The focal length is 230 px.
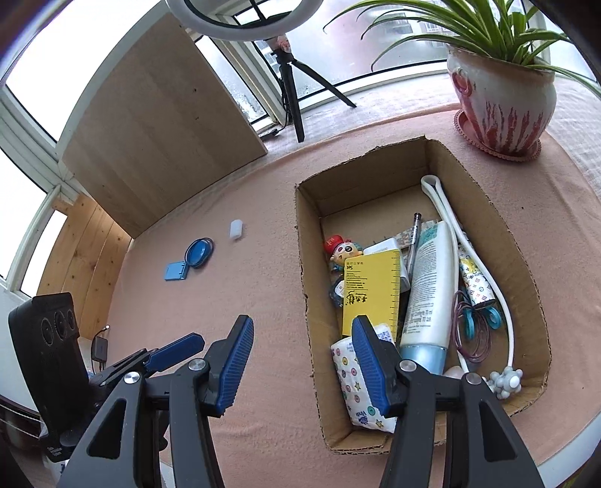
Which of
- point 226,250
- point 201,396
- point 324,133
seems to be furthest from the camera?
point 324,133

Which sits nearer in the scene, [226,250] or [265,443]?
[265,443]

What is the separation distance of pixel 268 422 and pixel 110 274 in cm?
68.9

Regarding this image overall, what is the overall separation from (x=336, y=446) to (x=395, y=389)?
0.101 meters

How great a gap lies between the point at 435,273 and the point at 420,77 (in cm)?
52.7

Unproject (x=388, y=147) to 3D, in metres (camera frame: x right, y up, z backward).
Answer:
(0.092, 0.119, -0.212)

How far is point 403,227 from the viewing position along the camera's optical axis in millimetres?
230

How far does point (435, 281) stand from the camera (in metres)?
0.153

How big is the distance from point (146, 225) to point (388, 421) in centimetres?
74.1

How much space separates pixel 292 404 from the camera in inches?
7.93

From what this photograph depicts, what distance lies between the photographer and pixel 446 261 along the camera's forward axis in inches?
6.20

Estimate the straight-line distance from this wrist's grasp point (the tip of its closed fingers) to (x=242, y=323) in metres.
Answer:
0.038

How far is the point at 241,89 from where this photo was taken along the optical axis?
43.2cm

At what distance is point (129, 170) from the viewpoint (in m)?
0.444

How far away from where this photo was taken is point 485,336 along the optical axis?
0.466ft

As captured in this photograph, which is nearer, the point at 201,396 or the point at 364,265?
the point at 201,396

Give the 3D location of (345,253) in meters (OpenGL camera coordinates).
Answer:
(0.042, 0.007, -0.221)

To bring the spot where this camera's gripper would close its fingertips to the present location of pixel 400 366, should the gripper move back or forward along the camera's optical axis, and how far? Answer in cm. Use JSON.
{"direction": "back", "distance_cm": 5.6}

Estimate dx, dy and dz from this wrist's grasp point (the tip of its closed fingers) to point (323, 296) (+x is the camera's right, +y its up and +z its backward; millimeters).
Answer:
(19, 4, -81)

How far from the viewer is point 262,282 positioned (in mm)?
290

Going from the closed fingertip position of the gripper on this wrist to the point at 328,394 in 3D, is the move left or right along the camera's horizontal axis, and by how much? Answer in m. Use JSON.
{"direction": "right", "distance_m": 0.019}

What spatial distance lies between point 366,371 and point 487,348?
141mm

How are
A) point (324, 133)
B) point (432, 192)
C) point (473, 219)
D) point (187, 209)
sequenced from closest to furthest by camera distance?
point (473, 219), point (432, 192), point (324, 133), point (187, 209)

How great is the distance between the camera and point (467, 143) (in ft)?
0.786

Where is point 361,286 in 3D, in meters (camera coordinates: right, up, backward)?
(0.050, -0.022, -0.189)

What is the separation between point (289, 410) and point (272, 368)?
0.051 m

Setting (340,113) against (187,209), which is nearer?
(340,113)
